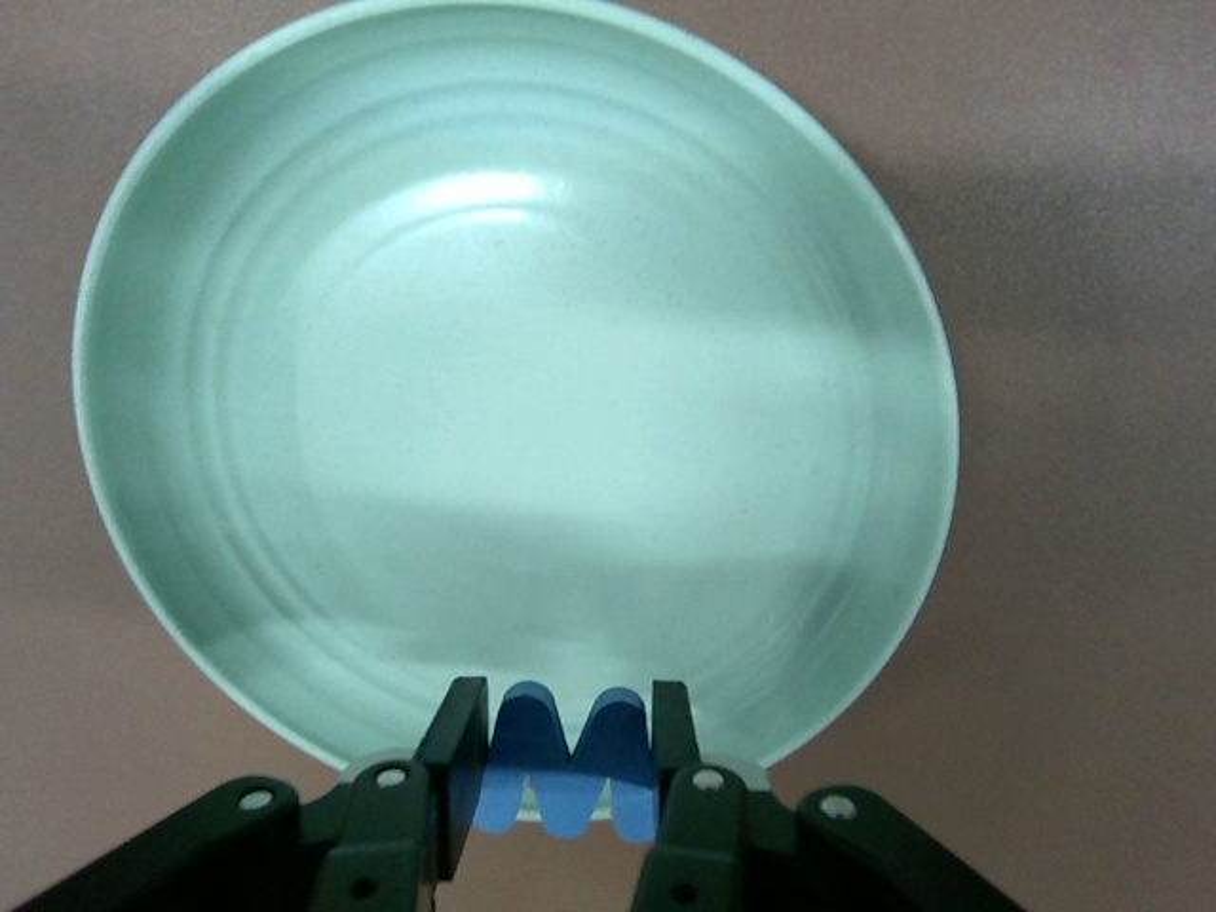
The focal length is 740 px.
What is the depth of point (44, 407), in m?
0.200
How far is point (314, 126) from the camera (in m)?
0.155
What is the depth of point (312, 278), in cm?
17.5
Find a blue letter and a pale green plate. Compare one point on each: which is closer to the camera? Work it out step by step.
Blue letter: at (557, 770), depth ≈ 13.8 cm
Pale green plate: at (513, 379), depth ≈ 18.1 cm
Comparison: 13.8 < 18.1
Closer to the camera: blue letter
